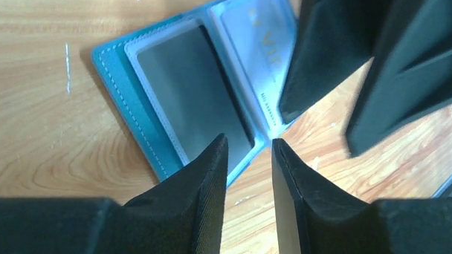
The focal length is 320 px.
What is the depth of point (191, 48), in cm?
17.8
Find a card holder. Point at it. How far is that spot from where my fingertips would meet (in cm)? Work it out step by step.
Where the fingertips would meet: at (250, 142), depth ≈ 14.9 cm
Card holder: at (192, 73), depth ≈ 17.7 cm
Forward = object depth - fingertip depth = 17.7 - 14.9 = 2.8 cm
Right of the fingertips ≈ -3.2 cm
Down from the fingertips ≈ -3.5 cm
Total distance = sqrt(forward^2 + right^2 + down^2) = sqrt(2.8^2 + (-3.2)^2 + (-3.5)^2) = 5.5 cm
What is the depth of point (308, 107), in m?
0.181
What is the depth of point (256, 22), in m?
0.218
